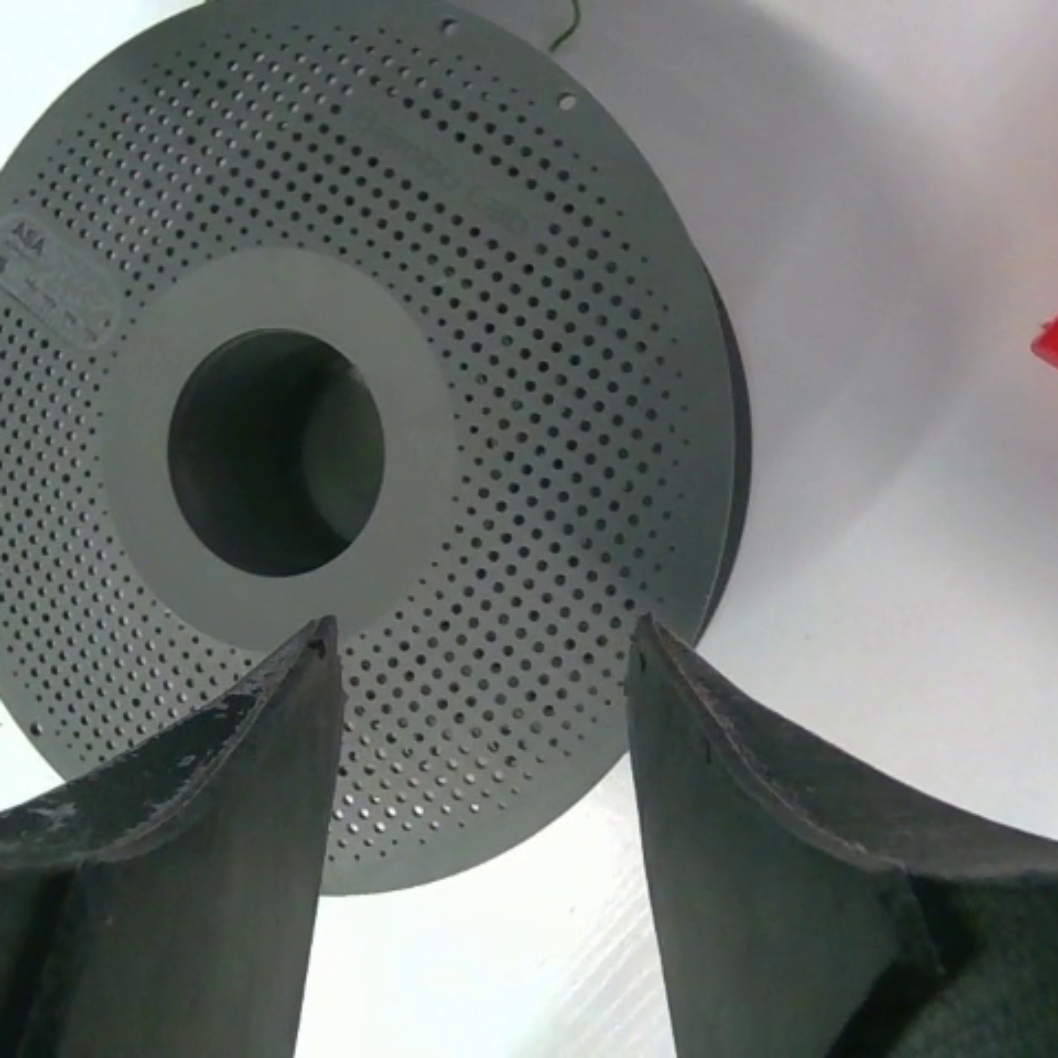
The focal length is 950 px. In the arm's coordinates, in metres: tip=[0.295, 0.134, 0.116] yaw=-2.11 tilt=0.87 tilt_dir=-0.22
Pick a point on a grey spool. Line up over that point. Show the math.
Grey spool: pixel (497, 501)
Spot straight below the gripper: (560, 598)
Offset right in the picture ~ -0.014 m
Offset up in the picture ~ 0.019 m
Picture right, in the arm's axes = (cos(yaw), sin(yaw)) = (cos(-2.11), sin(-2.11)) = (-0.513, -0.858)
Picture up, in the arm's axes = (-sin(yaw), cos(yaw)) = (0.858, -0.513)
Move = offset right * picture right + offset up * picture up = -0.014 * (-0.513, -0.858) + 0.019 * (0.858, -0.513) = (0.023, 0.002) m
New position = tip + move = (0.295, 0.134) + (0.023, 0.002) = (0.318, 0.136) m
Distance to move = sqrt(0.023**2 + 0.002**2) = 0.023 m
Lined up already (within 0.02 m)? 0.023 >= 0.02, so no
